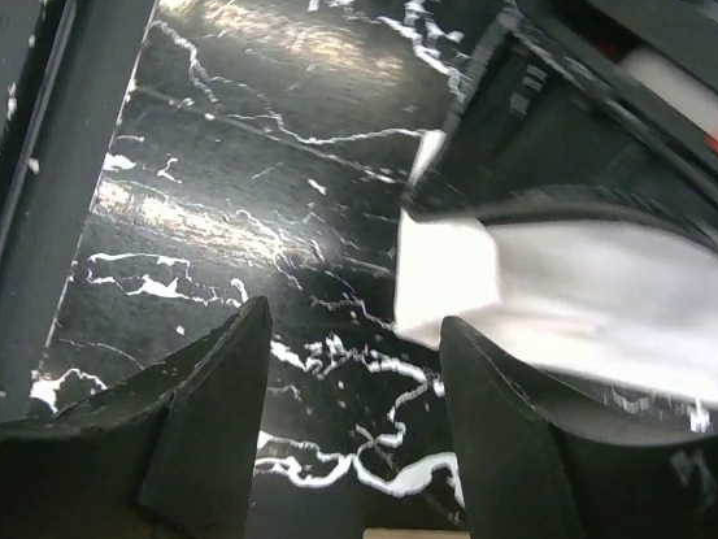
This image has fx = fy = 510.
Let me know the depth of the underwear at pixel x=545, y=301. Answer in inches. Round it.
approximately 9 inches
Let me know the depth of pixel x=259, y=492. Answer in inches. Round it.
approximately 9 inches
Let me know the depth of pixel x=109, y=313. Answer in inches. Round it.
approximately 9 inches
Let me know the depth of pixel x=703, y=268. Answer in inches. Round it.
approximately 8 inches
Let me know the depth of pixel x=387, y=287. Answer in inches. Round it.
approximately 9 inches
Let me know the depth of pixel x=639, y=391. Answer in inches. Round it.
approximately 9 inches
